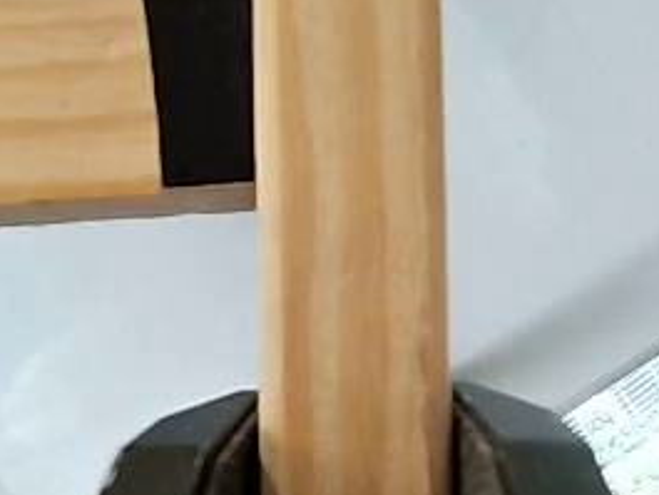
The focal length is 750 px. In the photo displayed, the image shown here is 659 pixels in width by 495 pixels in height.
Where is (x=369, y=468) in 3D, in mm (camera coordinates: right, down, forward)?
(4, 25, 82)

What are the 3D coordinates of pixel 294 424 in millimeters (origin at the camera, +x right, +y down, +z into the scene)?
(-4, 20, 84)

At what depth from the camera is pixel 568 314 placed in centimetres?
155.1

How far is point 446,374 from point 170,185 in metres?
0.048

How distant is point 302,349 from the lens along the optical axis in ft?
0.280

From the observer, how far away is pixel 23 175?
0.110 meters

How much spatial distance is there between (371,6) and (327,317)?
0.122 ft

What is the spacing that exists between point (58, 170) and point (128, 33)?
2.2 centimetres

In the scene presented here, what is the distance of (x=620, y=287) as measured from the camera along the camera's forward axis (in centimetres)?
156.4

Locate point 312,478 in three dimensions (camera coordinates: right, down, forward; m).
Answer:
(-0.002, 0.026, 0.083)

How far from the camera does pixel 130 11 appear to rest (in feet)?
0.373

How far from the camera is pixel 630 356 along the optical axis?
154.7 cm

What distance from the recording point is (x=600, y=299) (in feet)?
5.115

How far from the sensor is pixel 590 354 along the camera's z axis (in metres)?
1.545

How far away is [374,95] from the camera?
92 mm
